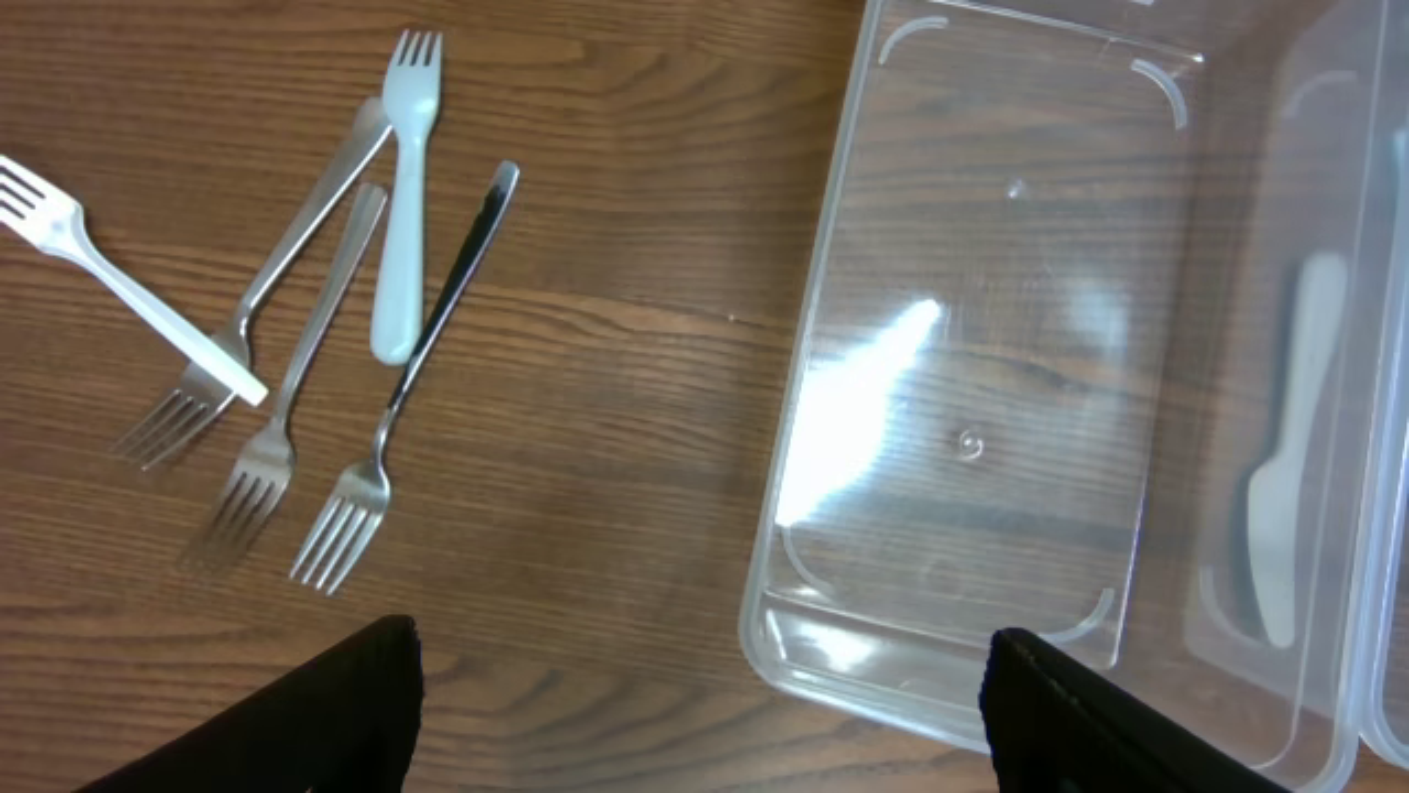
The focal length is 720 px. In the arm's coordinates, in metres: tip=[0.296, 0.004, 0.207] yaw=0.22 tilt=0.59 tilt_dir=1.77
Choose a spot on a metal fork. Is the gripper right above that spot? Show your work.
Metal fork: at (355, 509)
Spot straight below the gripper: (694, 543)
Error right in the picture ≈ -0.147 m
Error up in the picture ≈ 0.012 m
Picture right, in the arm's axes = (cos(yaw), sin(yaw)) = (cos(0.22), sin(0.22)) = (0.976, 0.218)
Picture up, in the arm's axes = (-sin(yaw), cos(yaw)) = (-0.218, 0.976)
Move = error right × picture right + error up × picture up = -0.147 × (0.976, 0.218) + 0.012 × (-0.218, 0.976) = (-0.146, -0.020) m
Goal = tip + move = (0.296, 0.004) + (-0.146, -0.020) = (0.150, -0.016) m
Length of the move = √((-0.146)² + (-0.020)²) = 0.147 m
Lined up (within 0.02 m)? 0.147 ≥ 0.02, so no
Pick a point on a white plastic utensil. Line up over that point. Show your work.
White plastic utensil: at (40, 210)
Spot straight below the gripper: (694, 543)
Error right in the picture ≈ -0.294 m
Error up in the picture ≈ 0.142 m
Picture right, in the arm's axes = (cos(yaw), sin(yaw)) = (cos(0.22), sin(0.22)) = (0.976, 0.218)
Picture up, in the arm's axes = (-sin(yaw), cos(yaw)) = (-0.218, 0.976)
Move = error right × picture right + error up × picture up = -0.294 × (0.976, 0.218) + 0.142 × (-0.218, 0.976) = (-0.318, 0.074) m
Goal = tip + move = (0.296, 0.004) + (-0.318, 0.074) = (-0.022, 0.078) m
Length of the move = √((-0.318)² + 0.074²) = 0.326 m
Lined up already (within 0.02 m)? 0.326 ≥ 0.02, so no
